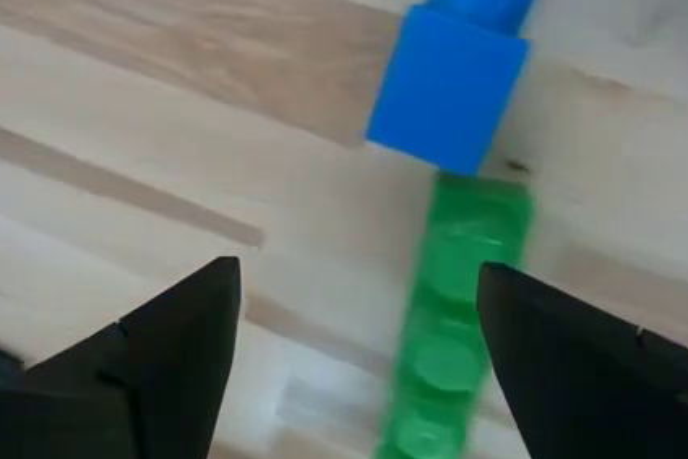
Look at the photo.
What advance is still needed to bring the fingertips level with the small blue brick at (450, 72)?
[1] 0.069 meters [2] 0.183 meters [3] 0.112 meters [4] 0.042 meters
4
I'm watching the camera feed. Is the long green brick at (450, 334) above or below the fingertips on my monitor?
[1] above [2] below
2
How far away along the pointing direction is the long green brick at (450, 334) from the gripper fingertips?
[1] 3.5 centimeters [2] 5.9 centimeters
1
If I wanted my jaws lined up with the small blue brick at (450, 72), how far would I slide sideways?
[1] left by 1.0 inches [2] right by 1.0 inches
2
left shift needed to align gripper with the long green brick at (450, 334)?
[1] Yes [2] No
2
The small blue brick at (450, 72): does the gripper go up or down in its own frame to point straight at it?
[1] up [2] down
1
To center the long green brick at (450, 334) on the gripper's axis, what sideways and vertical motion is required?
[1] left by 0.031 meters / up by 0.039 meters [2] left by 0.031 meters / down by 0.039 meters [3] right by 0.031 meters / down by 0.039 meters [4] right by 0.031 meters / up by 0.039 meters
3
